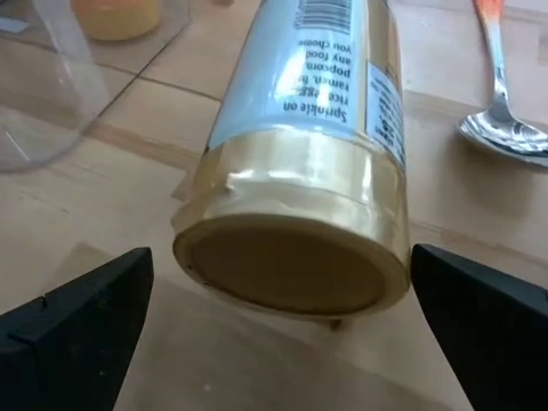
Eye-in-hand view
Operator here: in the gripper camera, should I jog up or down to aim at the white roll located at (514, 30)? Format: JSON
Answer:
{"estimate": null}
Find a seasoning jar. Give the pixel, then the depth in centimeters. Format: JSON
Answer:
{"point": [304, 148], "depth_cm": 8}
